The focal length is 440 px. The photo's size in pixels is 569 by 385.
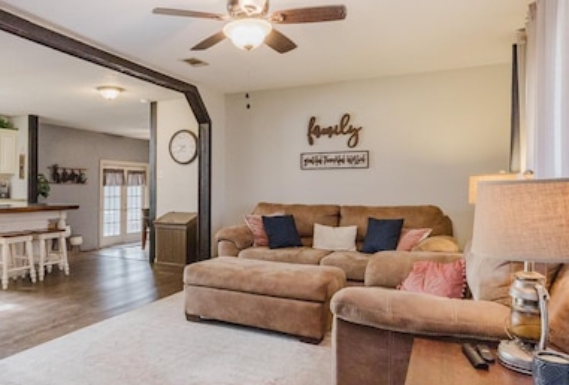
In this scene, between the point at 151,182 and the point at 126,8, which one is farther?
the point at 151,182

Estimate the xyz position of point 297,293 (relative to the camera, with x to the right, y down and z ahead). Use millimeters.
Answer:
(81, 770, 3410)

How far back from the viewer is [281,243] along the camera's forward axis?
16.9 feet

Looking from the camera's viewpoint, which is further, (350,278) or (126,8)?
(350,278)

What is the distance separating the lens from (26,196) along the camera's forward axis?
22.6 ft

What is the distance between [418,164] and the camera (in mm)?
5634

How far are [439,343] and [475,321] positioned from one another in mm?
172

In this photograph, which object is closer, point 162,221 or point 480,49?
point 480,49

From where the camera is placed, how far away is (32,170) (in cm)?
700

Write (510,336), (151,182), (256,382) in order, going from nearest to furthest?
(510,336) → (256,382) → (151,182)

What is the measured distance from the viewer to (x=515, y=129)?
480cm

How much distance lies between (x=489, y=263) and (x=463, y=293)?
54cm

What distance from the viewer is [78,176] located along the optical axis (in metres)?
8.21

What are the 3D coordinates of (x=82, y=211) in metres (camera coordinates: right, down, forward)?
(-4.02, 0.37, 8.23)

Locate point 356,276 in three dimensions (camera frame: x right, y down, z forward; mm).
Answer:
(675, 841, 4543)

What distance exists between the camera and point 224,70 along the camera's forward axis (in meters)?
5.19

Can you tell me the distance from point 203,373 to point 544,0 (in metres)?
3.14

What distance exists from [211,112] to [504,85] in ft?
11.5

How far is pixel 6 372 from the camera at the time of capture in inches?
98.6

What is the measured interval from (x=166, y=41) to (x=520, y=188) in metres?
3.38

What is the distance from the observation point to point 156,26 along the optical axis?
11.9 ft

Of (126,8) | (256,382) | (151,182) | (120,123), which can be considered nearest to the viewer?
(256,382)

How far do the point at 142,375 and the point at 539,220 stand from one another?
2.26 meters
